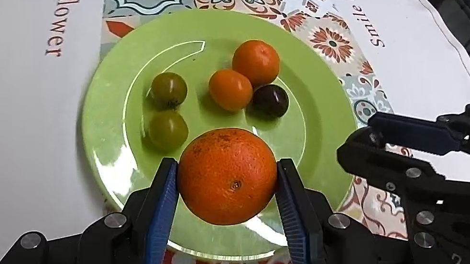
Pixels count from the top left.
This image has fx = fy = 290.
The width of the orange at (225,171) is four centimetres.
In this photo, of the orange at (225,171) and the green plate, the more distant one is the green plate.
